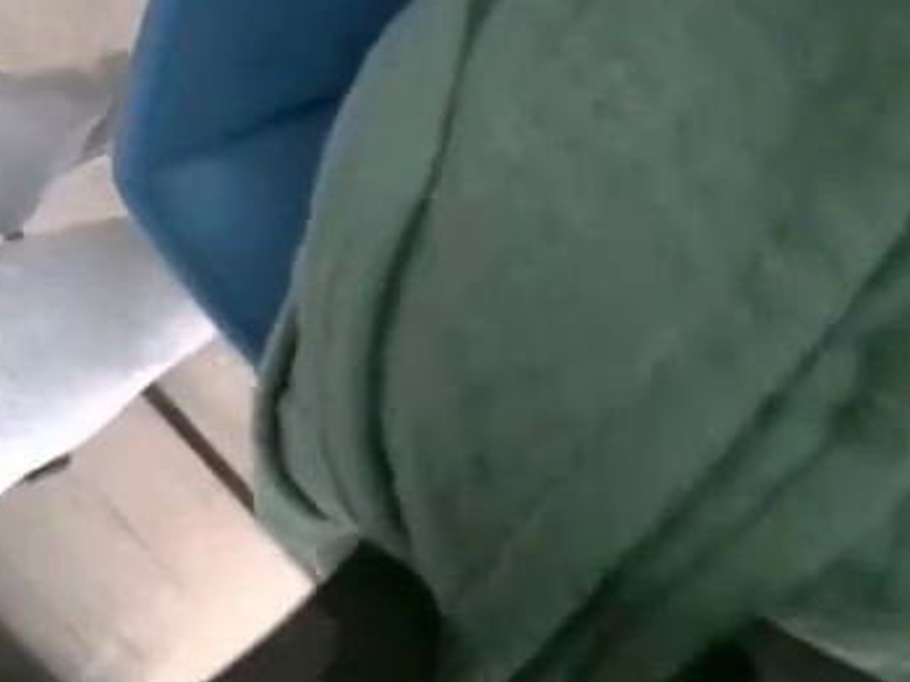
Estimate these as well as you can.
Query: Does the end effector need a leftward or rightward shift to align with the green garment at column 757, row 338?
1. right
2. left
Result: 1.
